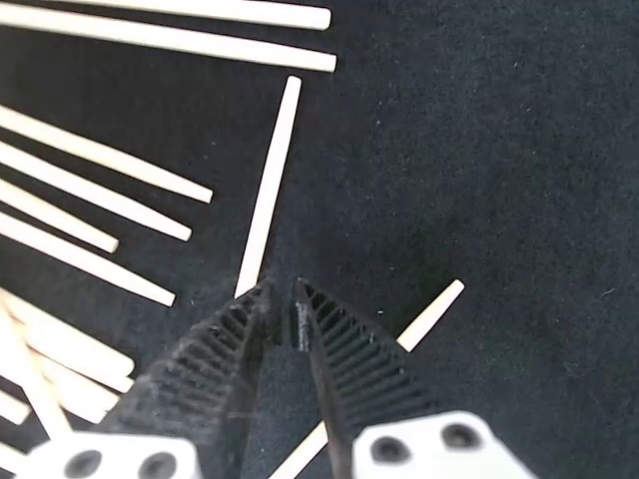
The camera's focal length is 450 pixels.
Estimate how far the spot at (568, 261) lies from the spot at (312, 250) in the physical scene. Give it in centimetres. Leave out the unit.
9.3
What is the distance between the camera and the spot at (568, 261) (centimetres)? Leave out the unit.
16.5
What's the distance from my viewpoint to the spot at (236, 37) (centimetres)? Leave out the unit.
15.6
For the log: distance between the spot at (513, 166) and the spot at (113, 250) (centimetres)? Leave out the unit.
14.3
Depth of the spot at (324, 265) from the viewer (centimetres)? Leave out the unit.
15.9
